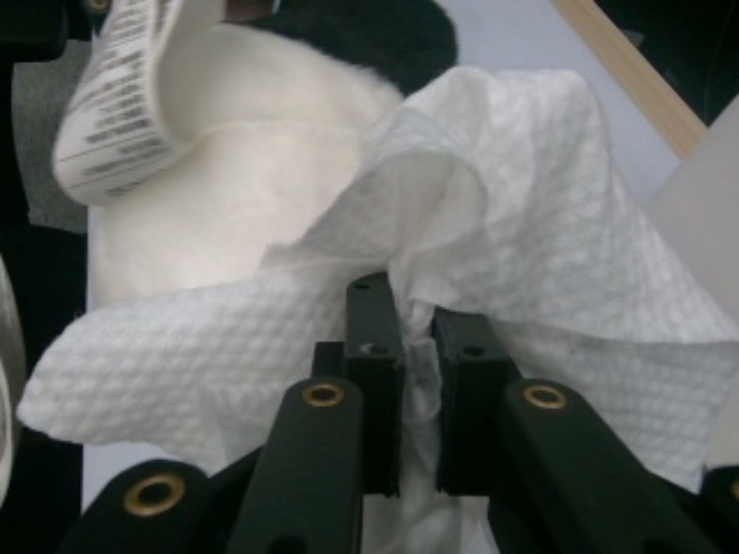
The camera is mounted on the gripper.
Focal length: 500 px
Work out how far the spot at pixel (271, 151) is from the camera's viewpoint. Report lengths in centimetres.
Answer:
14.3 centimetres.
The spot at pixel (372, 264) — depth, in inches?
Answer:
4.1 inches.
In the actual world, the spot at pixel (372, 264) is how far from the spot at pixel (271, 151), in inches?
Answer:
2.3 inches.
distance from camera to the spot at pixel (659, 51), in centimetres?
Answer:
148.8 centimetres.
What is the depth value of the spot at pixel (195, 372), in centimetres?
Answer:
9.5 centimetres.
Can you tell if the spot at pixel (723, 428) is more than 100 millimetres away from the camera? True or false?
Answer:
True.
